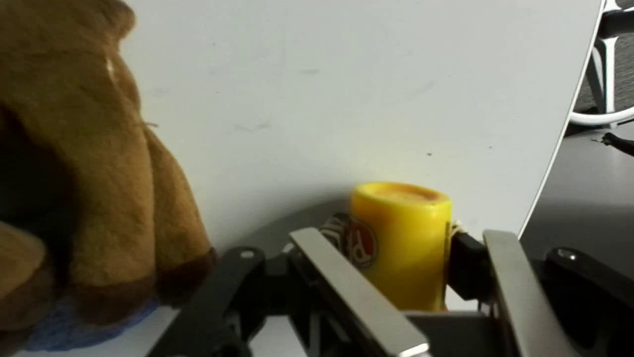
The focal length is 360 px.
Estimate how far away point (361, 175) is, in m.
0.165
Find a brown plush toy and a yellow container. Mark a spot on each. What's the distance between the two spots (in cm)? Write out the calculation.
Brown plush toy: pixel (99, 149), depth: about 11.4 cm
Yellow container: pixel (403, 248), depth: about 12.8 cm
Offset across the image: about 10.4 cm
Depth offset = 12.8 - 11.4 = 1.4 cm
Distance = sqrt(offset across the image^2 + depth offset^2) = sqrt(10.4^2 + 1.4^2) = 10.5 cm
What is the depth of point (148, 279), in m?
0.129
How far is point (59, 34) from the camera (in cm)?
11.2
